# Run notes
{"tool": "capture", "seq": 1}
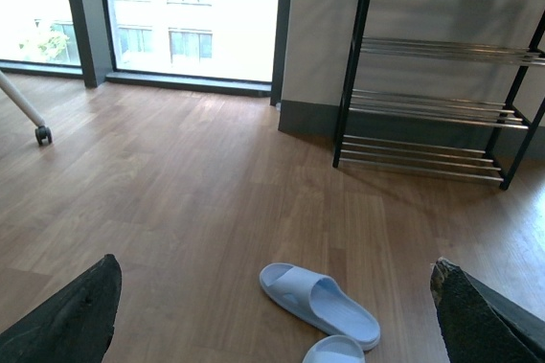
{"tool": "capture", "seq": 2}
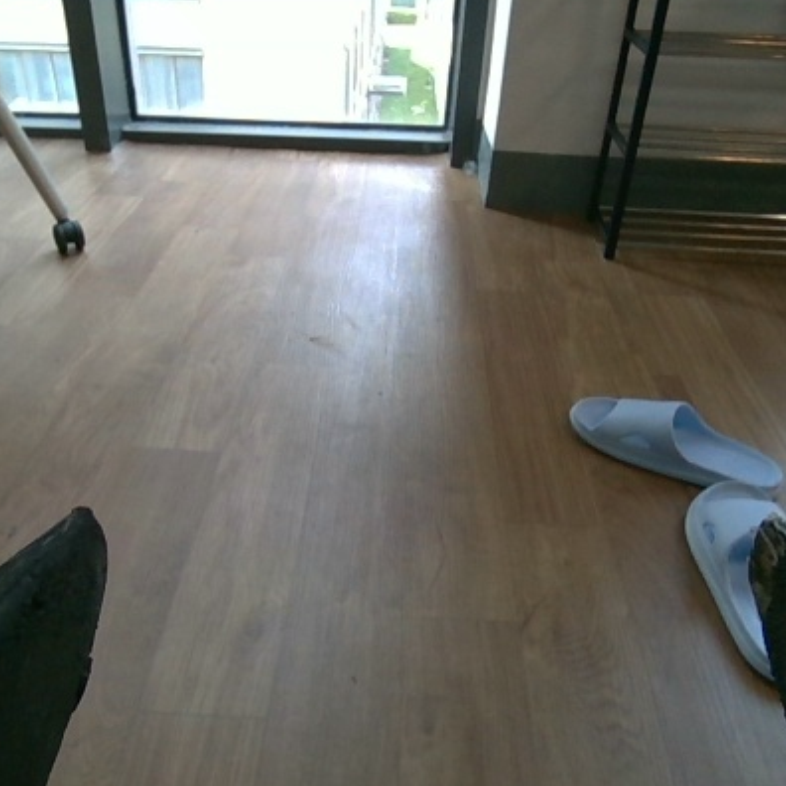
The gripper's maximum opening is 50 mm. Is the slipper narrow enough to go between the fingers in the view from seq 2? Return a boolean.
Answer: false
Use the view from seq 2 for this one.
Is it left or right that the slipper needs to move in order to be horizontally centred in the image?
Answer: left
